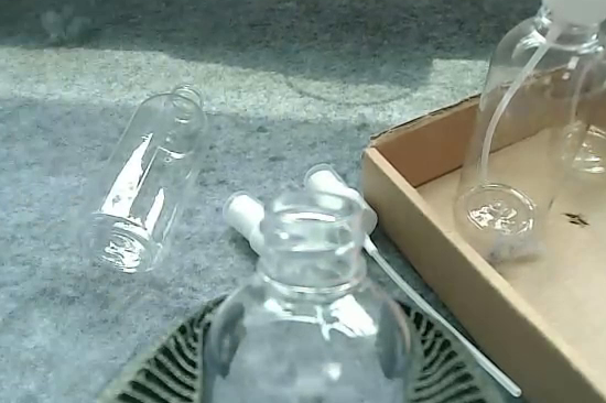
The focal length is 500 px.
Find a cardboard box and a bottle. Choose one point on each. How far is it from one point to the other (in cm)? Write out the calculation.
Cardboard box: at (562, 319), depth ≈ 20.3 cm
Bottle: at (553, 63), depth ≈ 17.0 cm
Offset across the image ≈ 9.6 cm
Depth offset = 20.3 − 17.0 = 3.3 cm
Distance = √(offset across the image² + depth offset²) = √(9.6² + 3.3²) = 10.2 cm
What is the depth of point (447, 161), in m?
0.252
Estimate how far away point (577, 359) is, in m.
0.149
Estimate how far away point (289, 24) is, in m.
0.369
